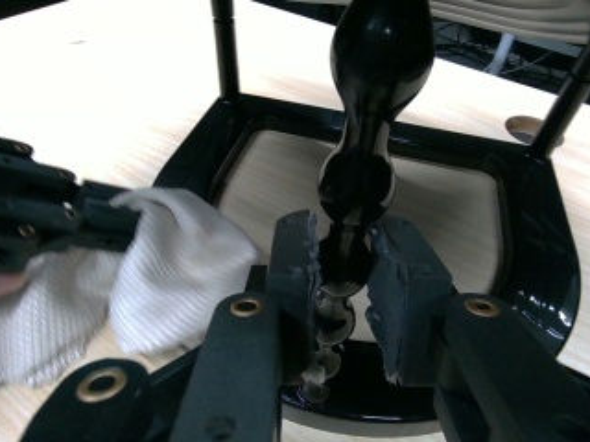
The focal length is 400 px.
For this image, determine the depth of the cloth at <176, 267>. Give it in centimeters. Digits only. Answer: 19.9
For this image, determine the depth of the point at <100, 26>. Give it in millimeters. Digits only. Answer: 457
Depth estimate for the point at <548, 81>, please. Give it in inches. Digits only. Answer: 65.6
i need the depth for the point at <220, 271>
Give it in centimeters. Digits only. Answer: 20.8
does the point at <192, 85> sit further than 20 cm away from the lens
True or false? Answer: true
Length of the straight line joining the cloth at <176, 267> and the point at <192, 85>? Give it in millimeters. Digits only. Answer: 236
